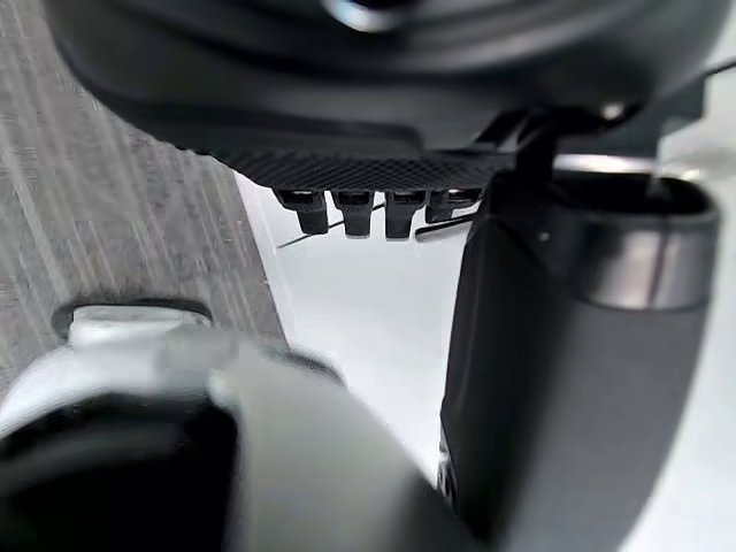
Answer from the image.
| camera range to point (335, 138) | 5.2 cm |
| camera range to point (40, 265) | 47.9 cm |
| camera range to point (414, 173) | 7.0 cm |
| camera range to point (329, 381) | 7.6 cm |
